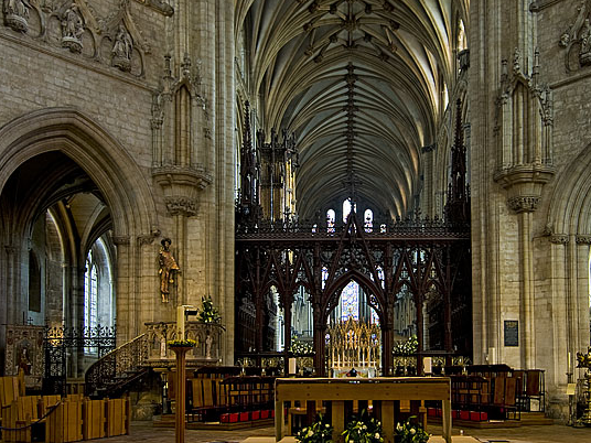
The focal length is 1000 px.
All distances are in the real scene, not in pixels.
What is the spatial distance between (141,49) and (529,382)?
12.5 meters

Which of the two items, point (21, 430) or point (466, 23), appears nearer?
point (21, 430)

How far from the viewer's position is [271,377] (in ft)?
77.4

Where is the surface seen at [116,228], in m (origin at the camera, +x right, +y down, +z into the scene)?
(-4.47, 0.17, 25.33)

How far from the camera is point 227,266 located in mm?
27853

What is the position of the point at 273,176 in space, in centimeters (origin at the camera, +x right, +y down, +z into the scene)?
(-106, -224, 4991)

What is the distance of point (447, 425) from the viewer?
498 inches

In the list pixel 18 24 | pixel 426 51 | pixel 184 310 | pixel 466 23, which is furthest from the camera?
pixel 426 51

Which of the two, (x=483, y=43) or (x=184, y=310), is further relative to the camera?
(x=483, y=43)

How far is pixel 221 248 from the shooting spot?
90.7 ft

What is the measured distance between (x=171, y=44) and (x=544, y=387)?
12.9 metres

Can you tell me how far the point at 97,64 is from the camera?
23775 millimetres

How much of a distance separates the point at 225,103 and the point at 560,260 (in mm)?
10314

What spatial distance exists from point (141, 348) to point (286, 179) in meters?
31.8

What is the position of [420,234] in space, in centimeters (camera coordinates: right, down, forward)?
(361, 36, 2868)

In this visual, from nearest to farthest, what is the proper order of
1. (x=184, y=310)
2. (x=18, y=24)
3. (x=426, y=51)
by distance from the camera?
(x=184, y=310) → (x=18, y=24) → (x=426, y=51)

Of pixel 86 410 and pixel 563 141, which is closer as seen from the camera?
pixel 86 410

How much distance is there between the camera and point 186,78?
2582cm

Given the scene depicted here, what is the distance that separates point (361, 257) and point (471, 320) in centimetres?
366

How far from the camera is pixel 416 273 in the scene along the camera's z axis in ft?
94.5

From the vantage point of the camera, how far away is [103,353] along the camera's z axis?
36259mm

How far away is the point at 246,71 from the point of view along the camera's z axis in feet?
148

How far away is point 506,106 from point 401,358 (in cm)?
726
